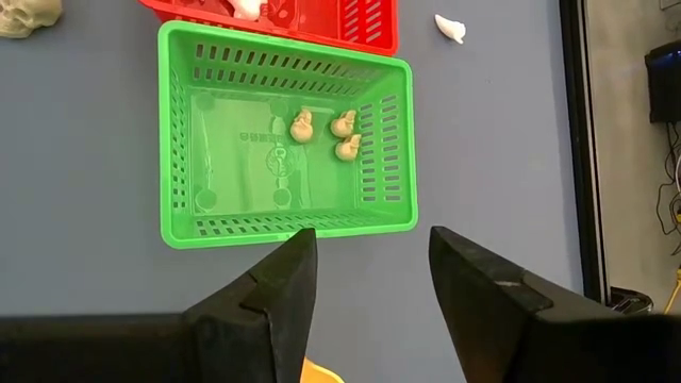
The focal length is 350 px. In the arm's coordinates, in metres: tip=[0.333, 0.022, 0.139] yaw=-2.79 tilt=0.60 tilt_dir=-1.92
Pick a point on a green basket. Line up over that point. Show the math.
Green basket: at (182, 230)
Where the gripper would land: (269, 235)
Error right in the picture ~ -0.056 m
Error up in the picture ~ 0.005 m
Picture right, in the arm's axes = (cos(yaw), sin(yaw)) = (cos(-2.79), sin(-2.79)) = (-0.939, -0.344)
Picture up, in the arm's axes = (-sin(yaw), cos(yaw)) = (0.344, -0.939)
Move = error right * picture right + error up * picture up = -0.056 * (-0.939, -0.344) + 0.005 * (0.344, -0.939) = (0.054, 0.015) m
New position = tip + move = (0.333, 0.022) + (0.054, 0.015) = (0.387, 0.037) m
Length of the move = sqrt(0.054**2 + 0.015**2) = 0.056 m
Lined up to begin with (within 0.02 m)? 0.056 >= 0.02, so no
